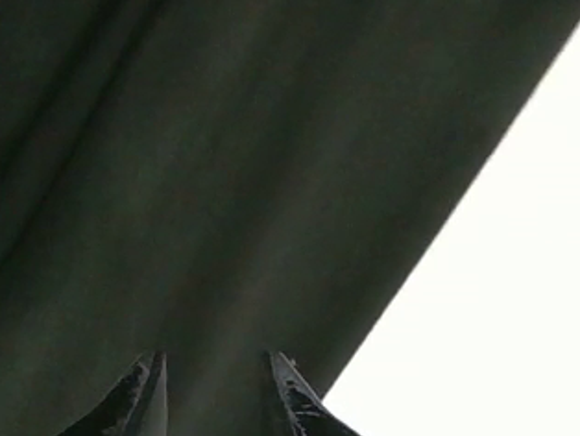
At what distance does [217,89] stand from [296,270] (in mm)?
60

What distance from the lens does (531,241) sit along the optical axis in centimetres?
24.8

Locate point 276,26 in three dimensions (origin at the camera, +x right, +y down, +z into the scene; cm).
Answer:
(-0.4, -5.0, 18.9)

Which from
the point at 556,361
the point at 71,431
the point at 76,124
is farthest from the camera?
the point at 556,361

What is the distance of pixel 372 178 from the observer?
21.6 centimetres

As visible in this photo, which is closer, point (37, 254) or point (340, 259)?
point (37, 254)

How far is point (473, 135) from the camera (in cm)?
22.2

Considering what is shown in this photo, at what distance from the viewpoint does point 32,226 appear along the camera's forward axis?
178 millimetres

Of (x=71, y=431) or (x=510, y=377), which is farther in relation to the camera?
(x=510, y=377)

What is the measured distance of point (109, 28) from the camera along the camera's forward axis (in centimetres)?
17.1

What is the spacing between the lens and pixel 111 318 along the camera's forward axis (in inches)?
7.66

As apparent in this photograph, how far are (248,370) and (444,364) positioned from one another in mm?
75

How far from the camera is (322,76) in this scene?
0.201 meters

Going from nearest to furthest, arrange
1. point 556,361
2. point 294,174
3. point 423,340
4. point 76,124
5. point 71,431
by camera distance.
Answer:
point 71,431, point 76,124, point 294,174, point 423,340, point 556,361

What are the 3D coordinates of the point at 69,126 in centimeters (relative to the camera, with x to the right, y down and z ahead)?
(-5.5, -2.3, 17.4)

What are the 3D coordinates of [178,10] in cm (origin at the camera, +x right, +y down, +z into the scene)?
(-2.8, -5.1, 17.4)

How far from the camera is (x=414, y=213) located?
22.3cm

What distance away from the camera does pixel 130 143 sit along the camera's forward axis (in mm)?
179

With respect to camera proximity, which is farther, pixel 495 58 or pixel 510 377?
pixel 510 377

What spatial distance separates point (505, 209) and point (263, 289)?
0.085 m

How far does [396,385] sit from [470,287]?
4.2 cm

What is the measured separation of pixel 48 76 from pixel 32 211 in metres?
0.035

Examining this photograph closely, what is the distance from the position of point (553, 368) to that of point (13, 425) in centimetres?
20.3
